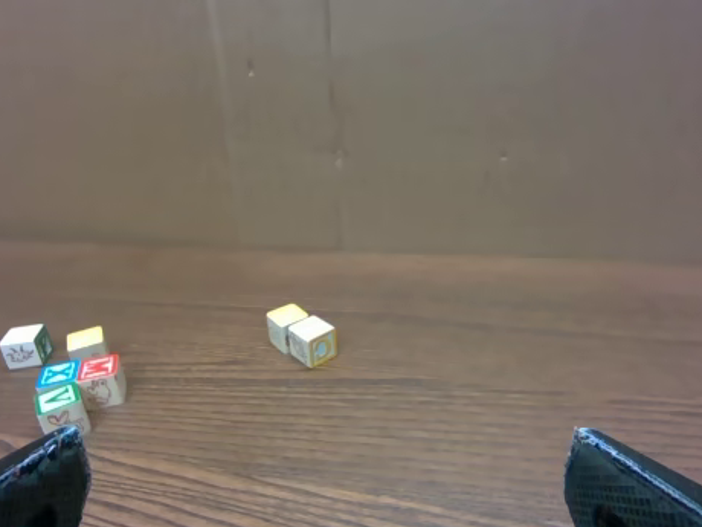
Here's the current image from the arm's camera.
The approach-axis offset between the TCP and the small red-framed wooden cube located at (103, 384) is 0.25 metres.
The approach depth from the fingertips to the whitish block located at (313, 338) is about 0.28 metres.
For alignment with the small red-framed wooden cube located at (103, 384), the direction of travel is left.
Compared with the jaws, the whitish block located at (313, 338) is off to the left.
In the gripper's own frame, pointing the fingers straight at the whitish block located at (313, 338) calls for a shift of 0.01 metres to the left and 0.15 metres down.
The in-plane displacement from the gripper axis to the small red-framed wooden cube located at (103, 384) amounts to 0.18 metres to the left and 0.17 metres down.
